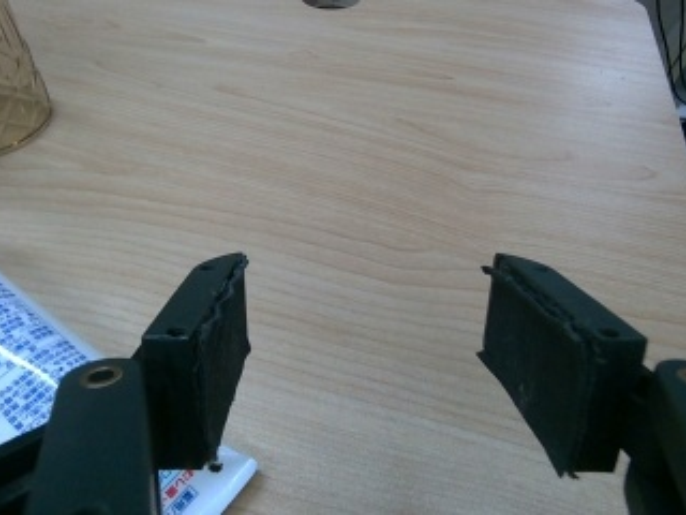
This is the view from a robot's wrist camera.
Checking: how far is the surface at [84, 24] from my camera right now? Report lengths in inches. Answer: 13.3 inches
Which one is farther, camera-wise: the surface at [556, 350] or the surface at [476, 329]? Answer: The surface at [476, 329]
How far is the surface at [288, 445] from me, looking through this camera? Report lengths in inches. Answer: 6.0 inches
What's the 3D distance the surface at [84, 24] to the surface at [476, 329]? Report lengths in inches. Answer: 13.9 inches
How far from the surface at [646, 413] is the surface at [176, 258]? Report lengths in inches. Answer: 7.0 inches
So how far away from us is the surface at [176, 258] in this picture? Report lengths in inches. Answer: 7.9 inches
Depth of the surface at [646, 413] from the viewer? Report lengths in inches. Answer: 2.7 inches
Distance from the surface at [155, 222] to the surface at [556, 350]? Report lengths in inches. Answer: 7.3 inches
